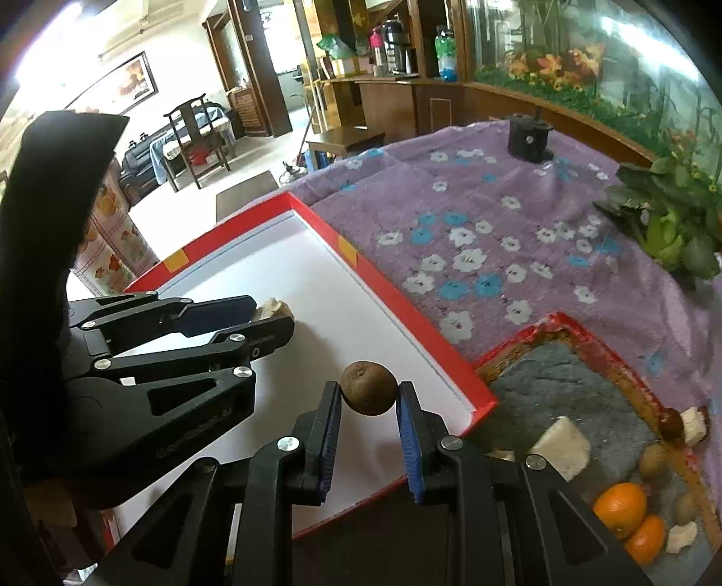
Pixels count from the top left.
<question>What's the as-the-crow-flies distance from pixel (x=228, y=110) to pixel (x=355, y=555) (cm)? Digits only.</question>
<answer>479.3</answer>
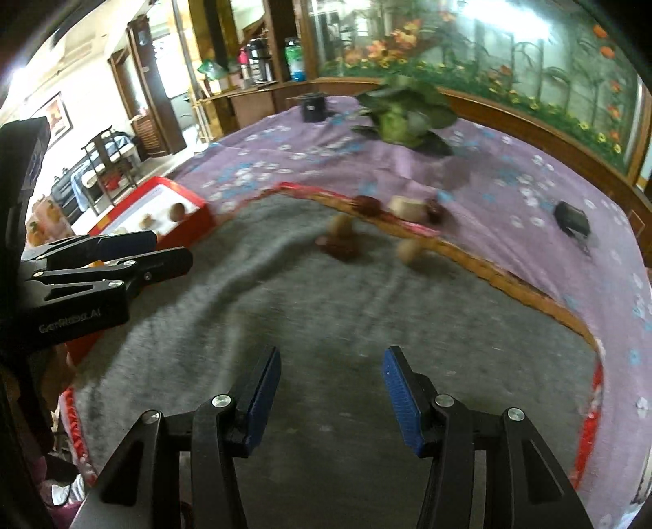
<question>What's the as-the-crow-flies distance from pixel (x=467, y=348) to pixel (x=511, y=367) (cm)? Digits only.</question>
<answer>3.8</answer>
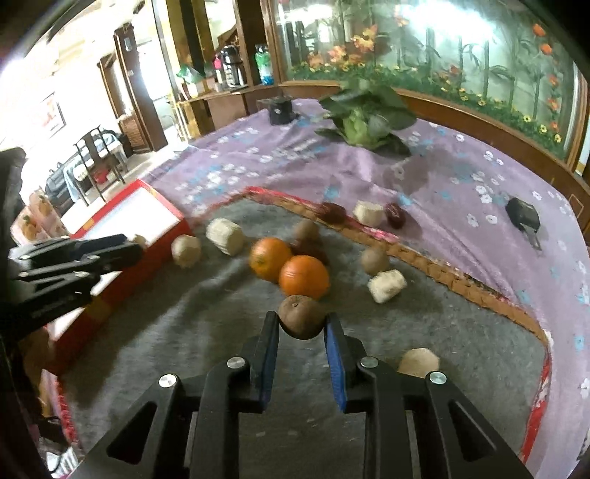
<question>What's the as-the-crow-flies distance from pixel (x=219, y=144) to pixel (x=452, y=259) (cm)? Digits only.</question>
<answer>46.3</answer>
